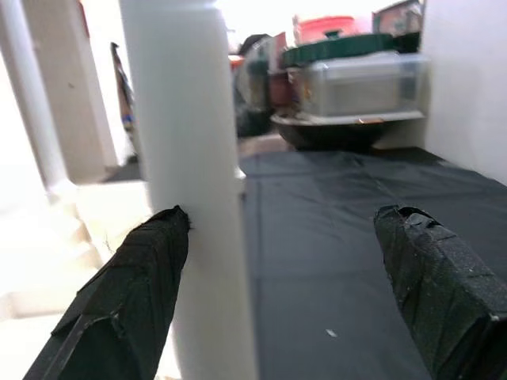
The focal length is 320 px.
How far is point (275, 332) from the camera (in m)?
0.259
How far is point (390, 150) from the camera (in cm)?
86.2
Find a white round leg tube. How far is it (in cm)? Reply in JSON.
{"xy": [177, 41], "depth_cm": 9.0}
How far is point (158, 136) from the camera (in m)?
0.098
